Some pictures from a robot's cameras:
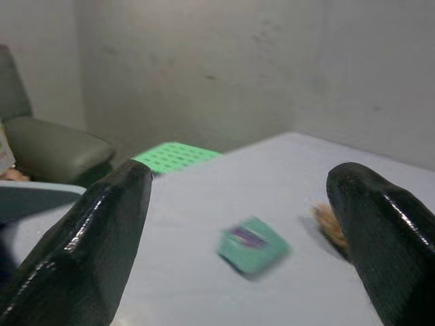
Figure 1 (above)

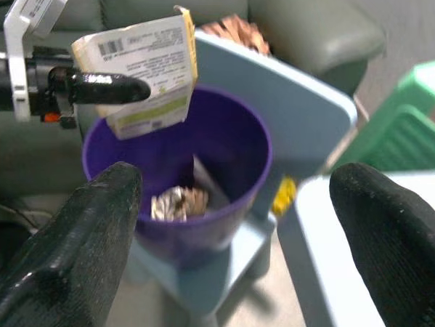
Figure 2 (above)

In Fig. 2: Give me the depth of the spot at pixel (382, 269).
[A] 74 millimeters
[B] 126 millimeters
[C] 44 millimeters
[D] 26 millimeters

A

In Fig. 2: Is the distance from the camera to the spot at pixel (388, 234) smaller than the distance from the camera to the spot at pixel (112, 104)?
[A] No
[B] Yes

B

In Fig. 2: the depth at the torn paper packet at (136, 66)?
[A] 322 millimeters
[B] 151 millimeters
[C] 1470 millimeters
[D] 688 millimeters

A

